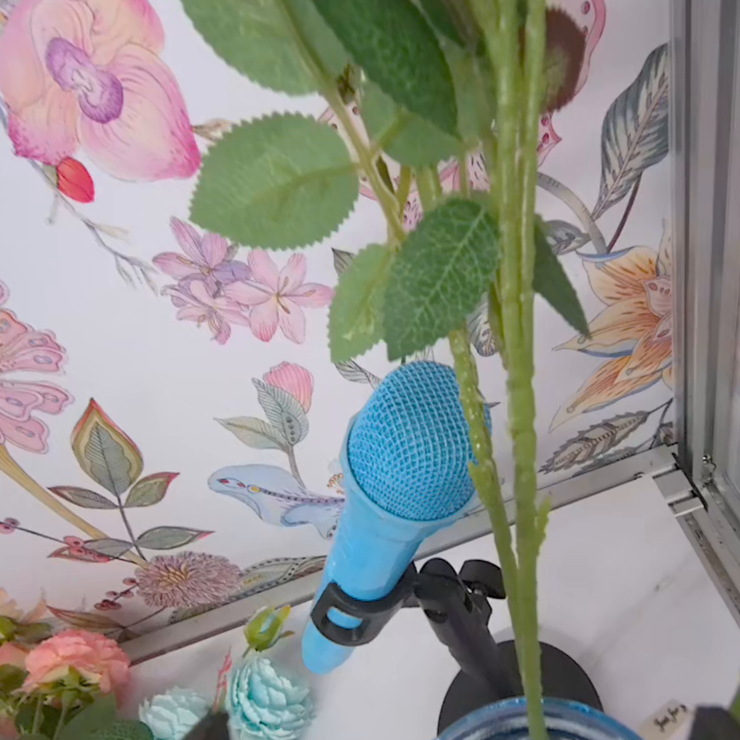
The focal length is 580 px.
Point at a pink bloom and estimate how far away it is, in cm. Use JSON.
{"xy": [85, 83], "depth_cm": 28.3}
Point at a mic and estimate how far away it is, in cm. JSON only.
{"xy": [403, 459], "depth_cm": 18.0}
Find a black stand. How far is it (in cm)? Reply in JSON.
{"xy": [444, 593], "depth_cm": 26.3}
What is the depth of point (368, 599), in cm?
25.4
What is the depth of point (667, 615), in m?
0.412
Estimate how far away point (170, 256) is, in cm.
34.1
